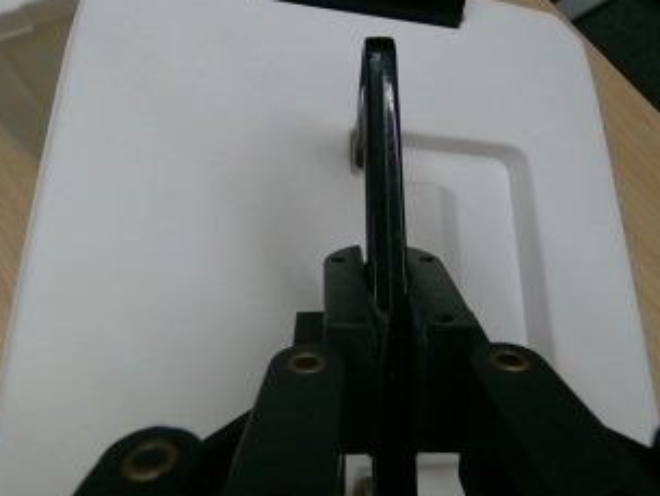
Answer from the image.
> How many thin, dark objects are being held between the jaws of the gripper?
The gripper is holding one thin, dark object.
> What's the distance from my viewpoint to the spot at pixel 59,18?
7.6 inches
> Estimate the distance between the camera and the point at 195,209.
4.9 inches
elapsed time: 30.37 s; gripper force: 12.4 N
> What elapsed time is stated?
The stated elapsed time is 30.37 s.
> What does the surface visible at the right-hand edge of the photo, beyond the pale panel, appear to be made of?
It appears to be made of wood or a wood-effect material.
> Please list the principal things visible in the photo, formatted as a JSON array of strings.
["black gripper", "thin dark object held in the gripper", "white panel with a recessed area", "wood-toned surface", "black object at the top edge"]
